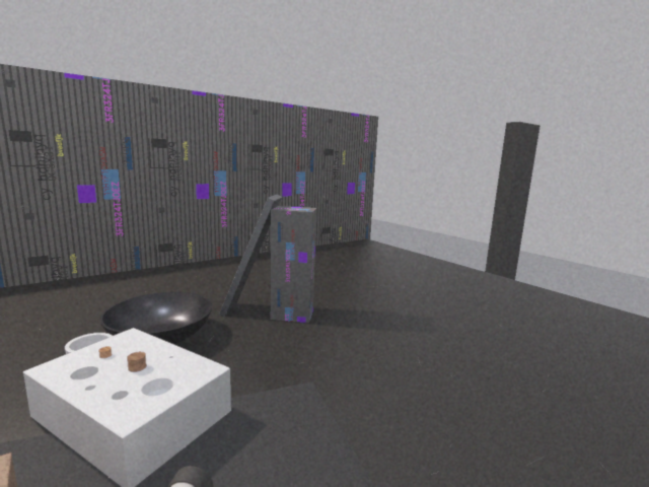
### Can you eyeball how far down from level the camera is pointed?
Approximately 13°.

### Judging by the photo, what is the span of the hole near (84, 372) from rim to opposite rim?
Approximately 0.9 inches.

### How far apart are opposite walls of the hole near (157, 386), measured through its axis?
Approximately 1.1 inches.

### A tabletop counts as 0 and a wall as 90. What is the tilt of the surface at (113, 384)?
Approximately 0°.

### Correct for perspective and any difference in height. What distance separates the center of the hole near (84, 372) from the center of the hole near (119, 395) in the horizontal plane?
Approximately 2.4 inches.

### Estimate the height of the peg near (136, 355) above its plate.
Approximately 0.5 inches.

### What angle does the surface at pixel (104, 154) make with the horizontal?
Approximately 90°.

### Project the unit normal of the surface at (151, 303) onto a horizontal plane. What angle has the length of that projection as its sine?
Approximately 60°.

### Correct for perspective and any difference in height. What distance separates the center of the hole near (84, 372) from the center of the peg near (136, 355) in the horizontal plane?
Approximately 1.8 inches.

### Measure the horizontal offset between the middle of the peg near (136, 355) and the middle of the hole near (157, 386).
Approximately 1.8 inches.

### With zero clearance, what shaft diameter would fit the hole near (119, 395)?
Approximately 0.5 inches.

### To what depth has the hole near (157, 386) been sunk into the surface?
Approximately 0.5 inches.

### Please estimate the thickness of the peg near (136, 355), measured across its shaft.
Approximately 0.7 inches.

